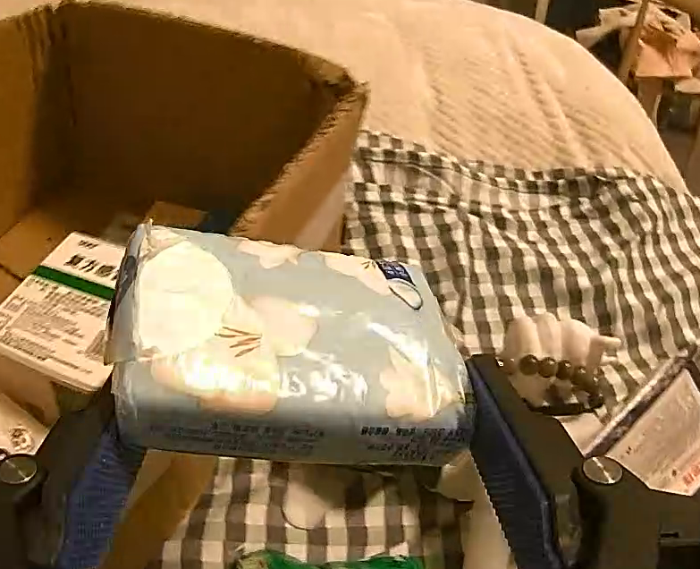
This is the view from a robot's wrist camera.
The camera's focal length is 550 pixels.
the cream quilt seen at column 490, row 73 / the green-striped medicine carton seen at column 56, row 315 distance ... 46.4 centimeters
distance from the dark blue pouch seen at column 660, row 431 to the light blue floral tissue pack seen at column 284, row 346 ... 22.0 centimeters
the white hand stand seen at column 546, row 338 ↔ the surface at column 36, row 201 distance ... 35.6 centimeters
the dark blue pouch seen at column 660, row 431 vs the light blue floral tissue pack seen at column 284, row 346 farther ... the dark blue pouch
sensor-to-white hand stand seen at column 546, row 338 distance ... 30.5 centimeters
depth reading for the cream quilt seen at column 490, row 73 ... 50.9 centimeters
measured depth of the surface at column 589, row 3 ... 172.0 centimeters
